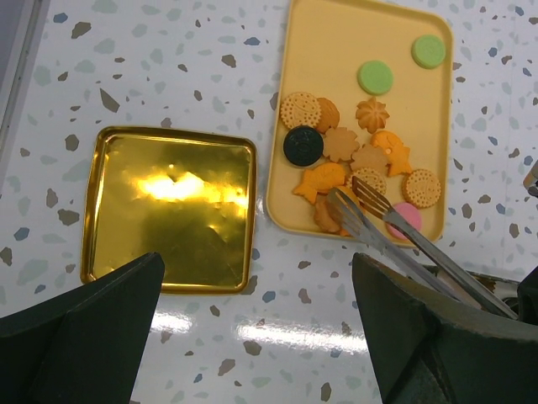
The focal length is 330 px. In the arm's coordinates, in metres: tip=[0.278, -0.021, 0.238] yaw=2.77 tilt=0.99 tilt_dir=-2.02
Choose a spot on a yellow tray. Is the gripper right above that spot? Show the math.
Yellow tray: pixel (172, 193)
Where the gripper would land: (240, 254)
Error right in the picture ≈ -0.077 m
Error up in the picture ≈ 0.068 m
Picture right, in the arm's axes = (cos(yaw), sin(yaw)) = (cos(2.77), sin(2.77)) = (-0.932, 0.363)
Picture up, in the arm's axes = (-sin(yaw), cos(yaw)) = (-0.363, -0.932)
Move = error right × picture right + error up × picture up = -0.077 × (-0.932, 0.363) + 0.068 × (-0.363, -0.932) = (0.047, -0.091) m
Goal = tip + move = (0.278, -0.021) + (0.047, -0.091) = (0.325, -0.112) m
Distance to move = √(0.047² + (-0.091)²) = 0.102 m
Lined up (within 0.02 m)? 0.102 ≥ 0.02, so no
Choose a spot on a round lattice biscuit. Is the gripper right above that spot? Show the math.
Round lattice biscuit: pixel (299, 107)
Where the gripper would land: (240, 254)
Error right in the picture ≈ 0.064 m
Error up in the picture ≈ 0.168 m
Picture right, in the arm's axes = (cos(yaw), sin(yaw)) = (cos(2.77), sin(2.77)) = (-0.932, 0.363)
Picture up, in the arm's axes = (-sin(yaw), cos(yaw)) = (-0.363, -0.932)
Move = error right × picture right + error up × picture up = 0.064 × (-0.932, 0.363) + 0.168 × (-0.363, -0.932) = (-0.121, -0.133) m
Goal = tip + move = (0.278, -0.021) + (-0.121, -0.133) = (0.157, -0.154) m
Distance to move = √((-0.121)² + (-0.133)²) = 0.180 m
Lined up (within 0.02 m)? 0.180 ≥ 0.02, so no
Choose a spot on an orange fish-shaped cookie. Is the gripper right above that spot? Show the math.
Orange fish-shaped cookie: pixel (328, 176)
Where the gripper would land: (240, 254)
Error right in the picture ≈ 0.098 m
Error up in the picture ≈ 0.088 m
Picture right, in the arm's axes = (cos(yaw), sin(yaw)) = (cos(2.77), sin(2.77)) = (-0.932, 0.363)
Picture up, in the arm's axes = (-sin(yaw), cos(yaw)) = (-0.363, -0.932)
Move = error right × picture right + error up × picture up = 0.098 × (-0.932, 0.363) + 0.088 × (-0.363, -0.932) = (-0.123, -0.046) m
Goal = tip + move = (0.278, -0.021) + (-0.123, -0.046) = (0.155, -0.067) m
Distance to move = √((-0.123)² + (-0.046)²) = 0.131 m
Lined up (within 0.02 m)? 0.131 ≥ 0.02, so no
